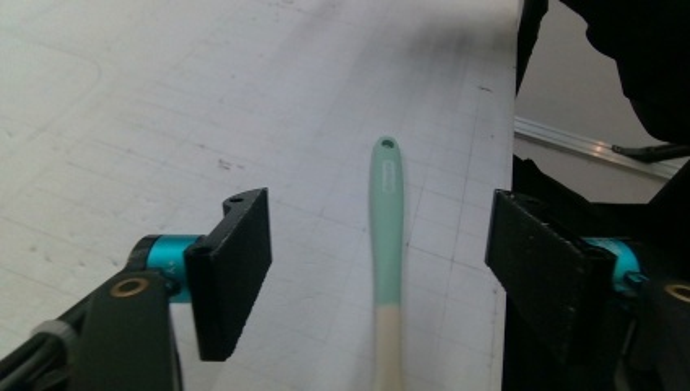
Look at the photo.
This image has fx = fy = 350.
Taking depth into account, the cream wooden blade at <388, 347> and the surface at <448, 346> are 27 mm apart.
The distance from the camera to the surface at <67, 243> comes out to 166 mm.
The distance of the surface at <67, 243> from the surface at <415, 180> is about 182 mm.
